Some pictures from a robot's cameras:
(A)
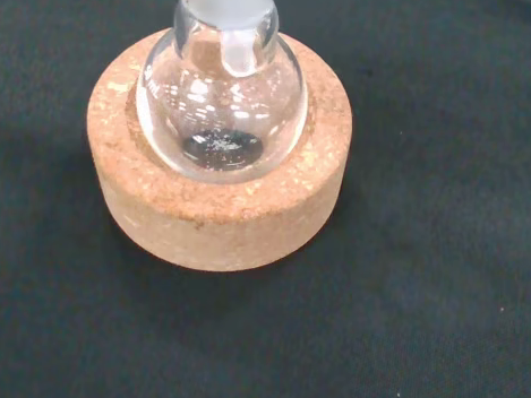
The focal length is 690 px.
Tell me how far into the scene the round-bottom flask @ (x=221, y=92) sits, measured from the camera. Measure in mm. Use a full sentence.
From the lens, the round-bottom flask @ (x=221, y=92) is about 184 mm away.
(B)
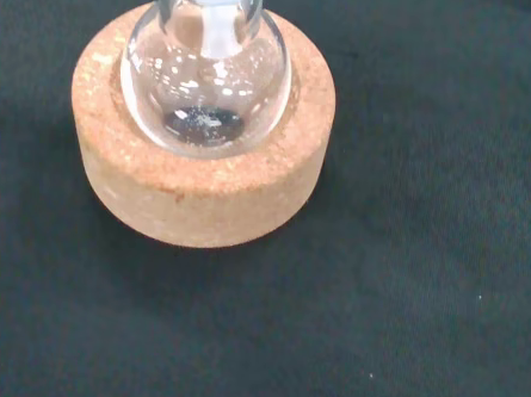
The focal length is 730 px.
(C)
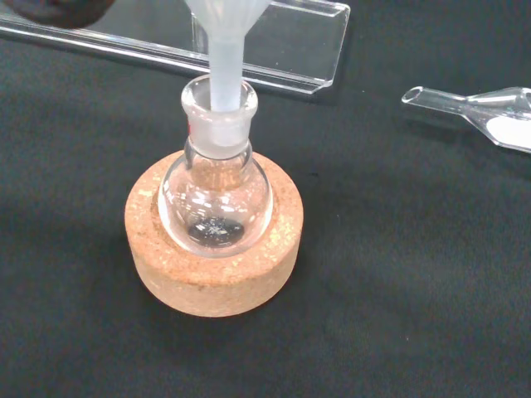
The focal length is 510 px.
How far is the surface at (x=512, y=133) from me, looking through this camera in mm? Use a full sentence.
The surface at (x=512, y=133) appears at a camera distance of 302 mm.
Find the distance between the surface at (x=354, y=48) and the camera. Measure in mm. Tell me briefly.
The surface at (x=354, y=48) is at a depth of 355 mm.
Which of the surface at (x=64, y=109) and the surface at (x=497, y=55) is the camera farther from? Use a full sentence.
Of the surface at (x=64, y=109) and the surface at (x=497, y=55), the one with the larger depth is the surface at (x=497, y=55).
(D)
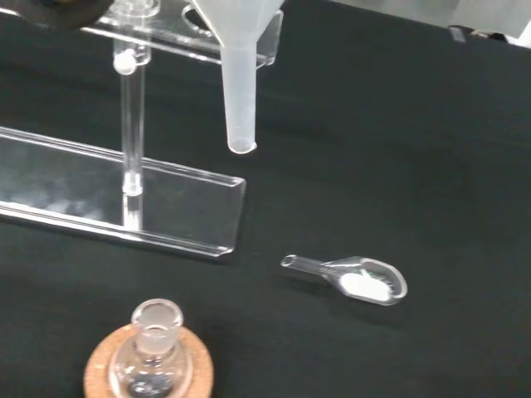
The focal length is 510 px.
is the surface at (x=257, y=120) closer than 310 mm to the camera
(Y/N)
N
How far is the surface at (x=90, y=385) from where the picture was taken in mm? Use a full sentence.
Relative to the camera, the surface at (x=90, y=385) sits at a depth of 308 mm.
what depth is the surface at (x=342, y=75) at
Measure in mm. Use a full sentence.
The estimated depth of the surface at (x=342, y=75) from the camera is 699 mm.
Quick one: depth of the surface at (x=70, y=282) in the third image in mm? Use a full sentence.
Measured from the camera, the surface at (x=70, y=282) in the third image is 227 mm away.
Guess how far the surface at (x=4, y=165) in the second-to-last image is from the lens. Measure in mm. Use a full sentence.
From where the picture was taken, the surface at (x=4, y=165) in the second-to-last image is about 266 mm away.
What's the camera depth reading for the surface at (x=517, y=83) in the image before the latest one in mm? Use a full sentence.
The range from the camera to the surface at (x=517, y=83) in the image before the latest one is 345 mm.
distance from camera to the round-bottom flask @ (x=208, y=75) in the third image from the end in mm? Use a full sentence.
The round-bottom flask @ (x=208, y=75) in the third image from the end sits 196 mm from the camera.
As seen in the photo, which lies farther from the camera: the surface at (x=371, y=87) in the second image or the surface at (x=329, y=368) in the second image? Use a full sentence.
Between the surface at (x=371, y=87) in the second image and the surface at (x=329, y=368) in the second image, the object deeper in the scene is the surface at (x=371, y=87) in the second image.
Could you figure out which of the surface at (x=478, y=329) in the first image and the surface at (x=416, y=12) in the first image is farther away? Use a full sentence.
Between the surface at (x=478, y=329) in the first image and the surface at (x=416, y=12) in the first image, the greater distance from the camera belongs to the surface at (x=416, y=12) in the first image.
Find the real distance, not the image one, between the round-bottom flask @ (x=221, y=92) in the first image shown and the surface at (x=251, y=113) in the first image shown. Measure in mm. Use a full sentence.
The vector from the round-bottom flask @ (x=221, y=92) in the first image shown to the surface at (x=251, y=113) in the first image shown has a length of 10 mm.
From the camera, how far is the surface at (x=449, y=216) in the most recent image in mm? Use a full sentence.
By my estimate, the surface at (x=449, y=216) in the most recent image is 535 mm from the camera.
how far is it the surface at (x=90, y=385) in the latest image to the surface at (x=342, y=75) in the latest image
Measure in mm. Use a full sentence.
In the real scene, the surface at (x=90, y=385) in the latest image and the surface at (x=342, y=75) in the latest image are separated by 526 mm, point to point.
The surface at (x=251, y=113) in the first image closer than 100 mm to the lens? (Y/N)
N
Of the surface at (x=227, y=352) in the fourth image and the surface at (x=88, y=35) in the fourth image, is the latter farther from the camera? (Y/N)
Y
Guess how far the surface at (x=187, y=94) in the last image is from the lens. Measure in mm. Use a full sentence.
Along the camera's viewing axis, the surface at (x=187, y=94) in the last image is 589 mm out.
